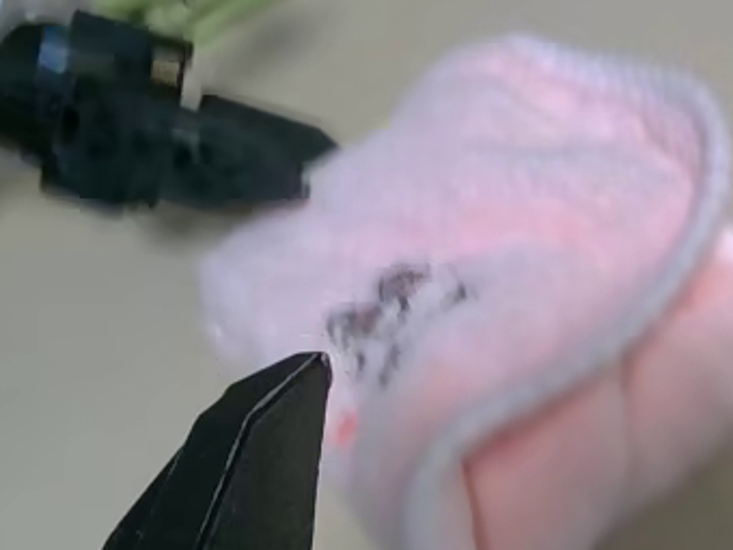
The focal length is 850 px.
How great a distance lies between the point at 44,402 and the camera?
0.29m

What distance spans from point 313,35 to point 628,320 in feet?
0.91

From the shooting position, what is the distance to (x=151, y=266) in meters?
0.32

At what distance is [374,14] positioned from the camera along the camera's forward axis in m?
0.41

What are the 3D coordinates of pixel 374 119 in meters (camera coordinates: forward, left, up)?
(0.348, -0.004, 0.063)

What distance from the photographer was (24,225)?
371mm

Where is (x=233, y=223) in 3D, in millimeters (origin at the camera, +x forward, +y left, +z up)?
(319, 48, 19)

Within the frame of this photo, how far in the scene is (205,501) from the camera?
0.09 metres

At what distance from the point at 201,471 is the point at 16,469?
8.12 inches

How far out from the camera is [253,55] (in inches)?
16.50

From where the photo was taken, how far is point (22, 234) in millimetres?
367

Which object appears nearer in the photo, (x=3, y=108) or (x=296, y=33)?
(x=3, y=108)

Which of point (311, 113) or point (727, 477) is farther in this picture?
point (311, 113)

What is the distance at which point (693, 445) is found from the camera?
196 millimetres

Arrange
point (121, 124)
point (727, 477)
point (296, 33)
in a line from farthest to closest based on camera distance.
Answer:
point (296, 33), point (121, 124), point (727, 477)

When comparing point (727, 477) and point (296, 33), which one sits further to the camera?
point (296, 33)

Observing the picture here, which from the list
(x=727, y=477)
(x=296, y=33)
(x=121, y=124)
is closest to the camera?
(x=727, y=477)

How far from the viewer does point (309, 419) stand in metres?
0.12

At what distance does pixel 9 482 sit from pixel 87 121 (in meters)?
0.12

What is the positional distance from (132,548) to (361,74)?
315 mm

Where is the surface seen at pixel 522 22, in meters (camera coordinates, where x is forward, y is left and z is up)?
(0.369, -0.069, 0.110)

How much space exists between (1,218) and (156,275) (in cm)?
10.6

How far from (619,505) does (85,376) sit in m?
0.18
